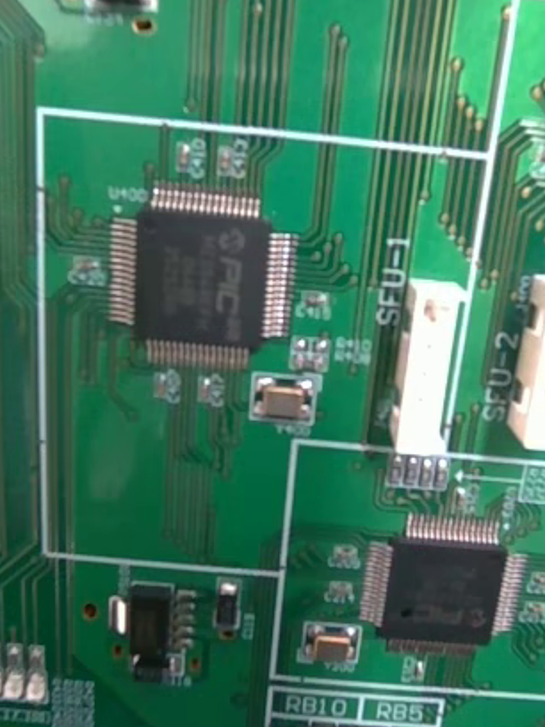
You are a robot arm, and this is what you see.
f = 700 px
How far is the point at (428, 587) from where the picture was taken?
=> Maybe 59 millimetres.
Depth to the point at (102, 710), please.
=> 66 millimetres from the camera.
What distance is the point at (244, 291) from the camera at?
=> 54 millimetres or so.
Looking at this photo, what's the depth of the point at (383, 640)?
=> Maybe 62 millimetres.
